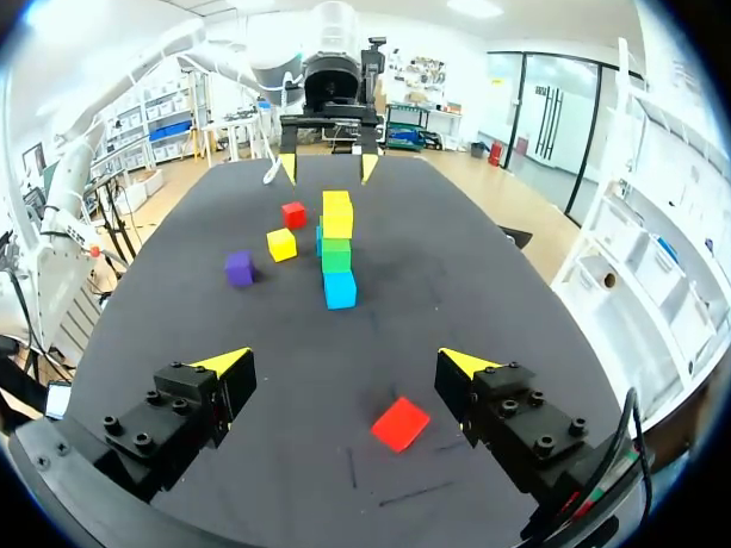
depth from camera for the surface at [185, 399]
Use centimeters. About 5.4cm
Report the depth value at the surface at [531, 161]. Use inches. About 131.9in
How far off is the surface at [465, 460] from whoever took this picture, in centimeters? About 15.6cm
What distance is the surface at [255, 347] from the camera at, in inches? About 8.8in
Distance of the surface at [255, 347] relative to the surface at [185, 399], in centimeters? About 18.3cm
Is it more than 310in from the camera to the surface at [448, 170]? No
